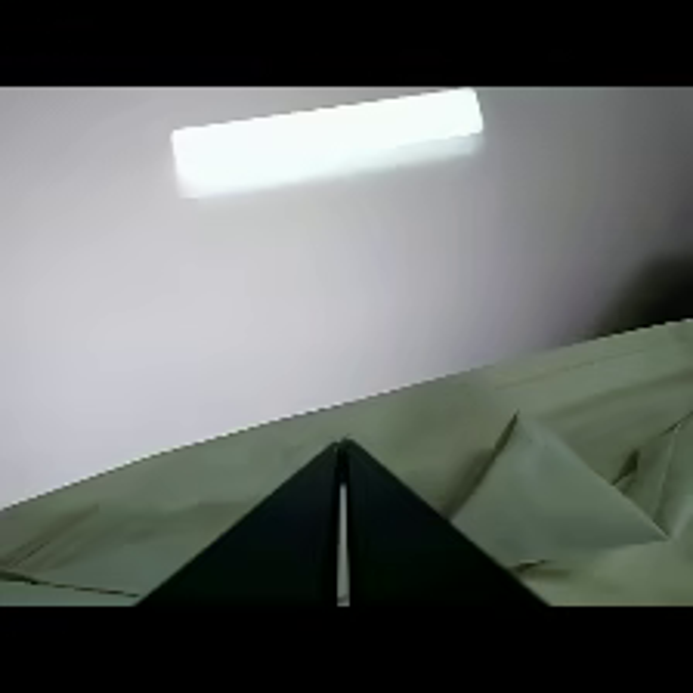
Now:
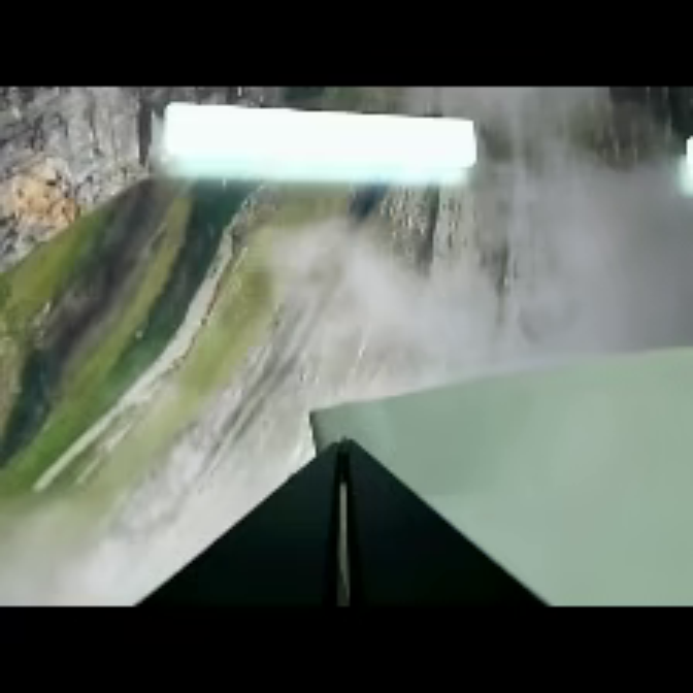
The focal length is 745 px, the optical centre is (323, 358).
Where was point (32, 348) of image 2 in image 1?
out of view
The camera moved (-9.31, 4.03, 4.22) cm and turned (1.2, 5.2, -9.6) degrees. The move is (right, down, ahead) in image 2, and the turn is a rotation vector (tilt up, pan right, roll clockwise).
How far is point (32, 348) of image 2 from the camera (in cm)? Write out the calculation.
In image 1: out of view, so can't triangulate
Depth ≈ 35.4 cm
